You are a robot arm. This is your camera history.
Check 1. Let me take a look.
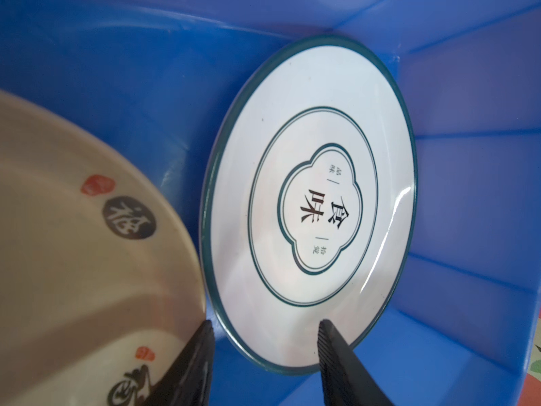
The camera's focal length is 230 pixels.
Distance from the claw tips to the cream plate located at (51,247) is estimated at eight centimetres.
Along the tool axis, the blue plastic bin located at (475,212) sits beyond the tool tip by eight centimetres.
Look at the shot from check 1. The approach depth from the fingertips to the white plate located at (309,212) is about six centimetres.
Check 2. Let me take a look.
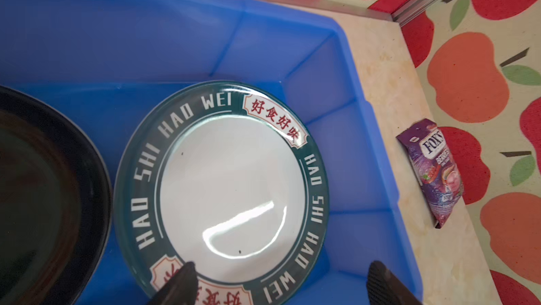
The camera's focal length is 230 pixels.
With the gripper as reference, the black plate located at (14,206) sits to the left.
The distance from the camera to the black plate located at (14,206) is thirteen centimetres.
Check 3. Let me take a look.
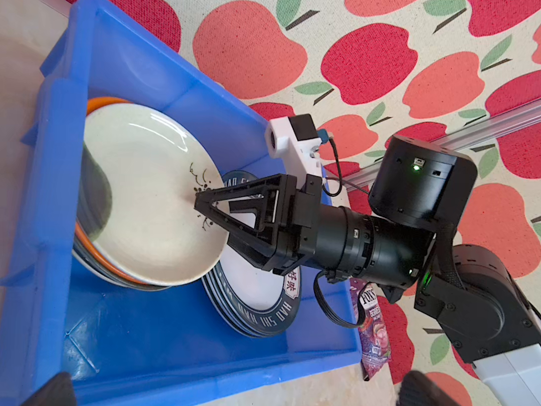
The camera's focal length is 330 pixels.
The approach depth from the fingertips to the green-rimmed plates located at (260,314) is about twenty-one centimetres.
